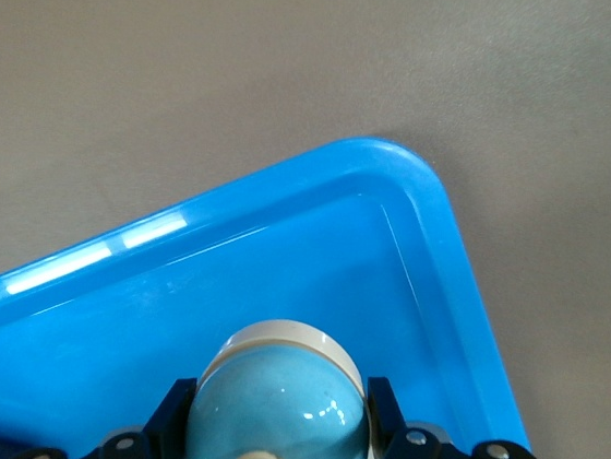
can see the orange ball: No.
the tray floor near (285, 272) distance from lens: 8in.
